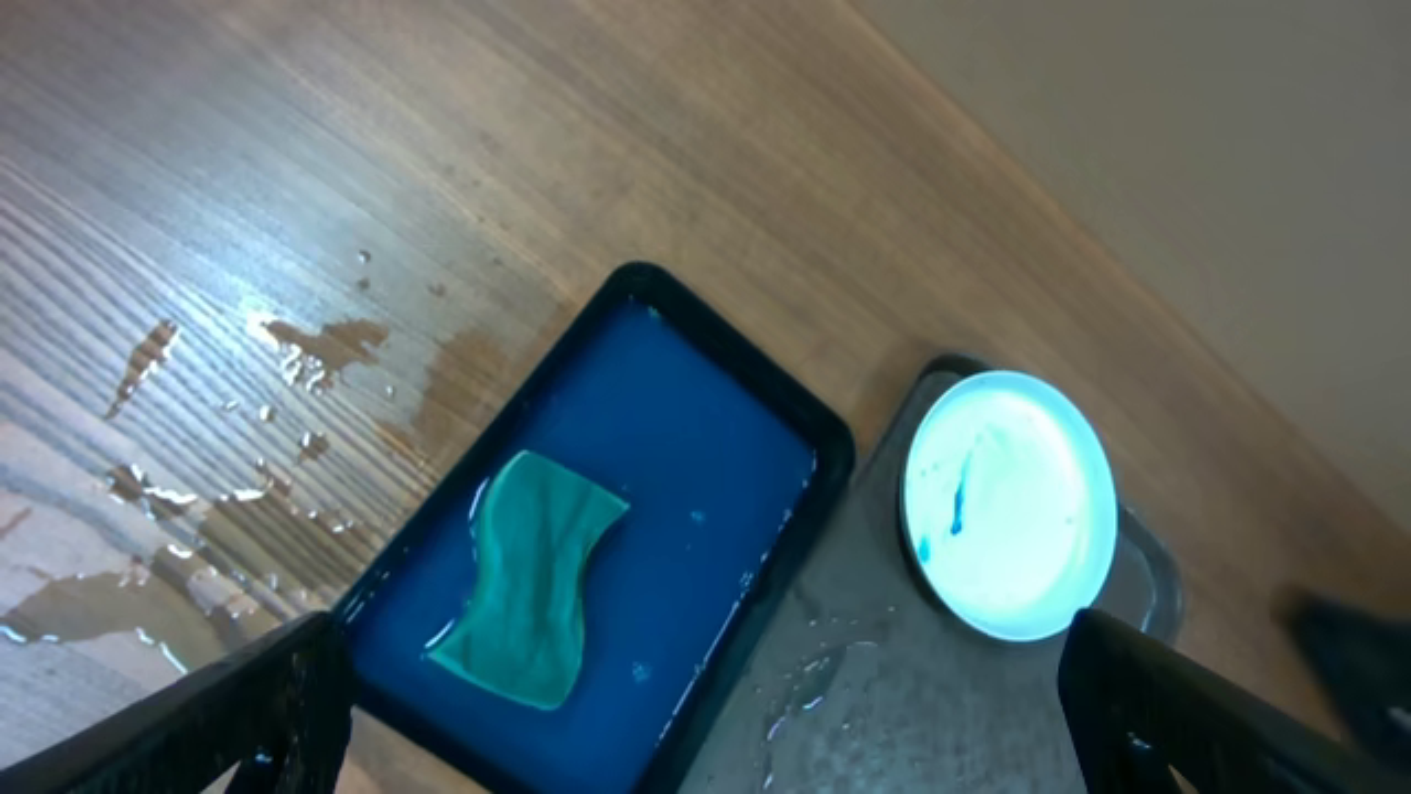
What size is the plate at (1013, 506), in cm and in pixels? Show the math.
Actual span ~ 19.0 cm
Opposite edges: (1009, 371), (1009, 640)
Span in pixels = 640 - 371 = 269 px
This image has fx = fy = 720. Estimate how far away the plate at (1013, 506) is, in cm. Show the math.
Depth = focal length * actual span / span in pixels = 720 * 19.0 / 269 = 50.9 cm
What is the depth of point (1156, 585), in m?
0.564
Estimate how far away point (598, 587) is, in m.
0.395
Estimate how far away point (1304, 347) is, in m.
0.624
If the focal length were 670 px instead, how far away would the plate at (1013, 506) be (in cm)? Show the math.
Depth = focal length * actual span / span in pixels = 670 * 19.0 / 269 = 47.3 cm
